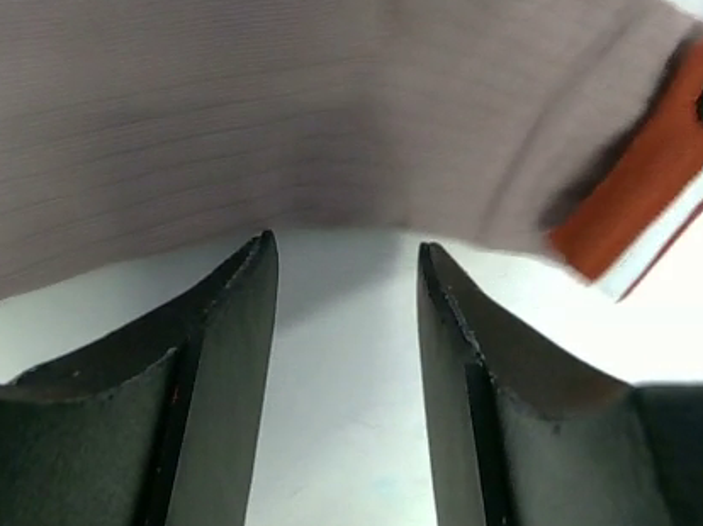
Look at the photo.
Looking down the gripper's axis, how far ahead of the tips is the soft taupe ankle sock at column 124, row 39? About 1.8 centimeters along the axis.
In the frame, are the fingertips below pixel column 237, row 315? No.
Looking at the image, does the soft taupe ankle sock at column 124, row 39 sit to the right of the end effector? No
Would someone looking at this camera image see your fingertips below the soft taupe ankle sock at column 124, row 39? Yes.
